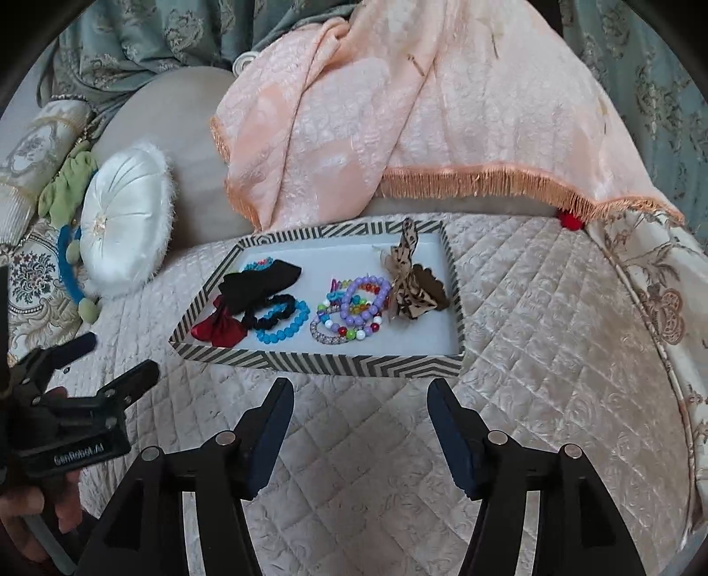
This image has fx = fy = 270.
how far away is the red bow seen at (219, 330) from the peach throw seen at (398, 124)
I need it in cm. About 39.1 centimeters.
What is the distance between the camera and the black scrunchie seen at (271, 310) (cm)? About 32.2 centimeters.
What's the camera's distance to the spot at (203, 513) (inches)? About 1.7 inches.
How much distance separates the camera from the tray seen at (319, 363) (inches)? About 9.3 inches.
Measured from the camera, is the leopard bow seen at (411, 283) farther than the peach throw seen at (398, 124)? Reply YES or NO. NO.
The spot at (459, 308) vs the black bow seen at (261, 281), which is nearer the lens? The spot at (459, 308).
